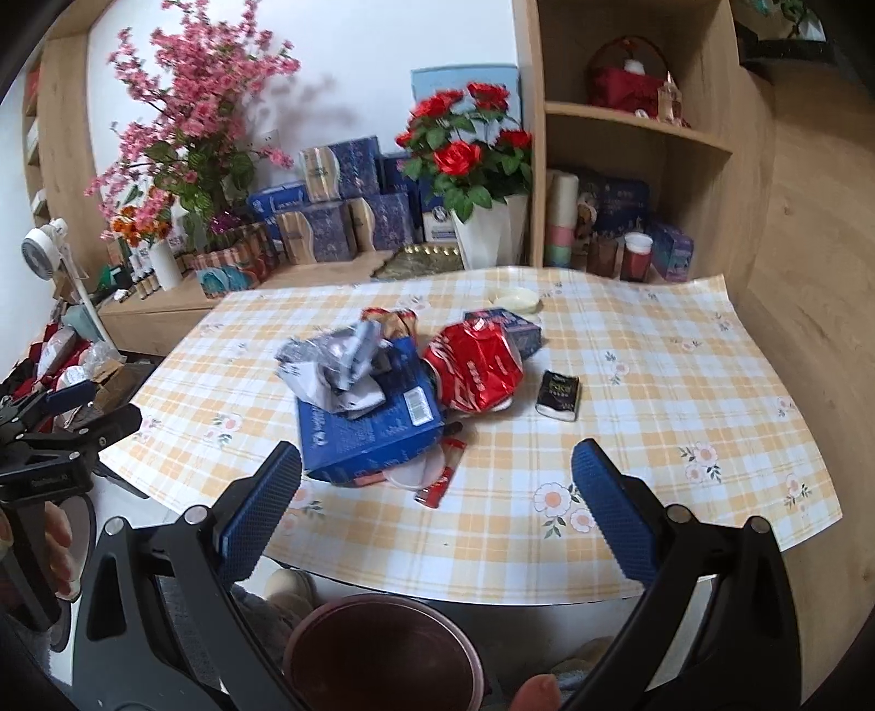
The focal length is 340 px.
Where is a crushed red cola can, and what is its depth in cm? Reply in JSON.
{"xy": [475, 366], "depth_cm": 36.4}
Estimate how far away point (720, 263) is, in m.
0.530
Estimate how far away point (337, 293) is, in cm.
67.5
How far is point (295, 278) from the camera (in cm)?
84.6
